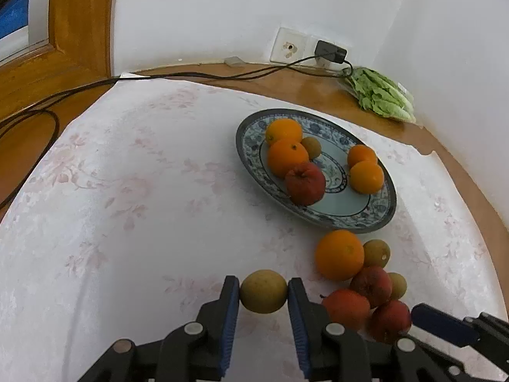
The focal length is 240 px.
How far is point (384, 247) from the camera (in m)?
0.17
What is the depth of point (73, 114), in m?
0.21
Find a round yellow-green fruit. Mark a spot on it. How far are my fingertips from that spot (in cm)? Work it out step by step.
Where the fingertips would meet: pixel (261, 284), depth ≈ 13.1 cm
Round yellow-green fruit: pixel (264, 294), depth ≈ 11.2 cm
Ahead = object depth - fingertip depth = 11.2 - 13.1 = -1.9 cm
Right of the fingertips ≈ 0.2 cm
Down from the fingertips ≈ 0.0 cm
Total distance = √(ahead² + right² + down²) = √((-1.9)² + 0.2² + 0.0²) = 1.9 cm
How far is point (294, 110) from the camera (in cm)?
26.5
